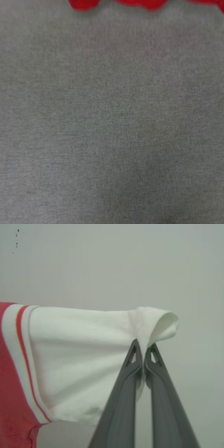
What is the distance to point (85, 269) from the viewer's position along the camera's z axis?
1.087ft

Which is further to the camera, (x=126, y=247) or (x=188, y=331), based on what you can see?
(x=188, y=331)

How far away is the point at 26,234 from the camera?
1.075 feet

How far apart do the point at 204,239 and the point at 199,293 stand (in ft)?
0.376

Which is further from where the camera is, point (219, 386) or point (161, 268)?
point (219, 386)

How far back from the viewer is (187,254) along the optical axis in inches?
11.90

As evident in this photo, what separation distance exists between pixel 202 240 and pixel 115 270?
20.0 centimetres

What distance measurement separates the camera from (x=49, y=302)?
1.166 feet

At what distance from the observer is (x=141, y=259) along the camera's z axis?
0.314m

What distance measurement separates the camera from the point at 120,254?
0.316m

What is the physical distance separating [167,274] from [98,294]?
0.508ft

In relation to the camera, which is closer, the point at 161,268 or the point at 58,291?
the point at 161,268

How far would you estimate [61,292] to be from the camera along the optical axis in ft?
1.142

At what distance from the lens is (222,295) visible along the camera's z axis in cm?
30.9

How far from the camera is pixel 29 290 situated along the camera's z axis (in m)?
0.354

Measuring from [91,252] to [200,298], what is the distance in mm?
258

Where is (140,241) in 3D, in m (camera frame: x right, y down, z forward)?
(0.058, -0.195, 0.305)

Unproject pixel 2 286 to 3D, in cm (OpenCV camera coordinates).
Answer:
(-22.8, -10.4, 35.8)

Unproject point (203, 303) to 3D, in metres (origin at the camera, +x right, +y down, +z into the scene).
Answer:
(0.210, -0.076, 0.321)

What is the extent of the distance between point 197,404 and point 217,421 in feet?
0.272

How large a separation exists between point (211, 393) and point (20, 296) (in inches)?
20.33
